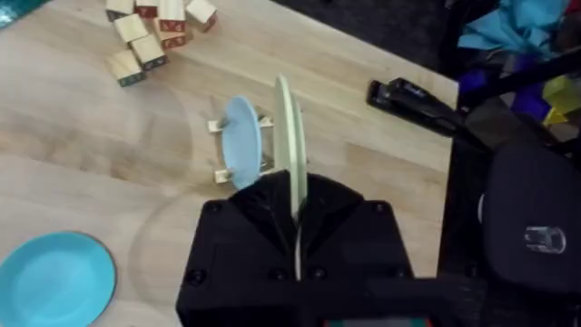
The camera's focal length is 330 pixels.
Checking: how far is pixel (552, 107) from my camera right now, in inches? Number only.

56.5

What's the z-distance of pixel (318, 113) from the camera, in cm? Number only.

51.8

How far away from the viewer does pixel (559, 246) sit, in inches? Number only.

42.9

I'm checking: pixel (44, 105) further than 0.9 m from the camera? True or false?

false

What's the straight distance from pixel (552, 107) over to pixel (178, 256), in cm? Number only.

165.8

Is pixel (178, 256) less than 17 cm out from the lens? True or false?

false

